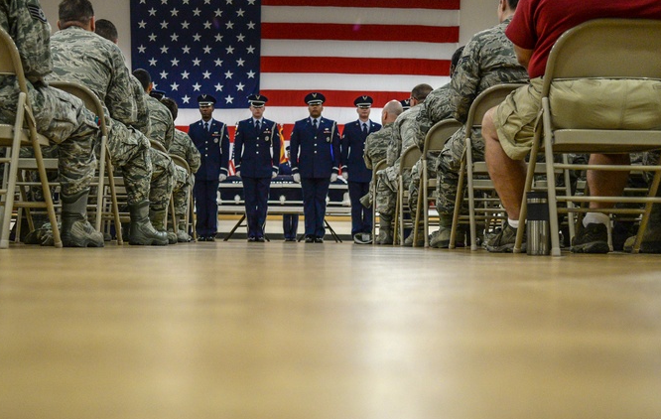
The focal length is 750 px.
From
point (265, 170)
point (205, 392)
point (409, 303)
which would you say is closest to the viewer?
point (205, 392)

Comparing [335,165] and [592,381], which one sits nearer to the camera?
[592,381]

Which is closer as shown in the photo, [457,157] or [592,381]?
[592,381]

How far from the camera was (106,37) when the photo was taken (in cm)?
368

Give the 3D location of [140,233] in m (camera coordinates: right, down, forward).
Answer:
(-0.80, 0.10, 3.11)

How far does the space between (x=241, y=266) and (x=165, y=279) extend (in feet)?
1.19

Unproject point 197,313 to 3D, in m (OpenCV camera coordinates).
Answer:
(-0.09, 0.07, 0.49)

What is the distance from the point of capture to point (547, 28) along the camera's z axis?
2018mm

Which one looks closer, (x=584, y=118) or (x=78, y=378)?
(x=78, y=378)

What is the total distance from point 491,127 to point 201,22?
29.0 feet

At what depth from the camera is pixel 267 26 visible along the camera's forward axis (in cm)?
1057

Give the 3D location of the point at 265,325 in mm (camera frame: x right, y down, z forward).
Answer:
(-38, 67, 428)

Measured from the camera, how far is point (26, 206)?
2.01m

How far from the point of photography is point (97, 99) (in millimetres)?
2643

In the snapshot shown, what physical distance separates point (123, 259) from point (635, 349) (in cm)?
120

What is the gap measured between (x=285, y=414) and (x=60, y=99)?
7.22 ft

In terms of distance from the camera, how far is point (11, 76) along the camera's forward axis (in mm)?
1995

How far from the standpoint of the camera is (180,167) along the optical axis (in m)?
4.91

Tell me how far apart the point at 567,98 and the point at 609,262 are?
639 mm

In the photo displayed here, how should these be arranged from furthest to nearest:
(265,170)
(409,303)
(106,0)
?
1. (106,0)
2. (265,170)
3. (409,303)

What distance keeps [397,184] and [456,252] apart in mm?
2725

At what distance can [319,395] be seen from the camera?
0.79 ft

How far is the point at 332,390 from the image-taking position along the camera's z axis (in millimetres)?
249
